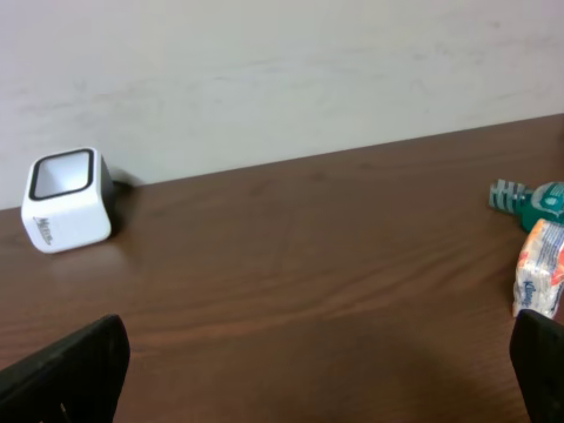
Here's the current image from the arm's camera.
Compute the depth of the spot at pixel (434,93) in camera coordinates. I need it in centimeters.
59.0cm
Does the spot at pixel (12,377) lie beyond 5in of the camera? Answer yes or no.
no
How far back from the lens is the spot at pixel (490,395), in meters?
0.242m
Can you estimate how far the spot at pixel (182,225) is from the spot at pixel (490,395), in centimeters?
38.1cm
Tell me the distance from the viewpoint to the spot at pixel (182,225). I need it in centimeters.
49.6cm
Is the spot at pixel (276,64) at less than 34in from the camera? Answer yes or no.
yes
